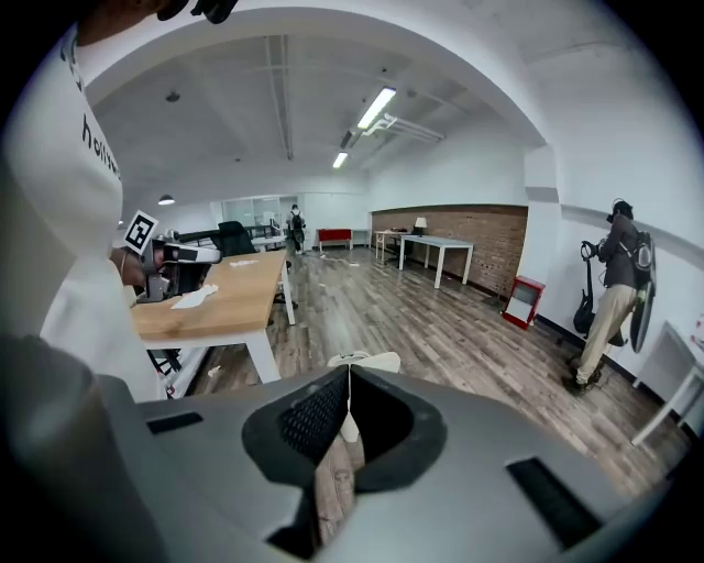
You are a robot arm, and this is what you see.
> Figure out whether the spot at pixel <338, 260> or the bin at <369, 360> is nearer the camera.
The bin at <369, 360>, I think.
> Report the depth value at the spot at pixel <380, 159>.
Estimated at 15.5 ft.
> The spot at pixel <407, 228> and the bin at <369, 360>: distance?
They're about 14.9 ft apart.
> the spot at pixel <476, 250> or the spot at pixel <262, 195> nearer to camera
the spot at pixel <476, 250>
> Need the closer of the spot at pixel <407, 228> and the spot at pixel <432, 176> to the camera.
The closer one is the spot at pixel <432, 176>.
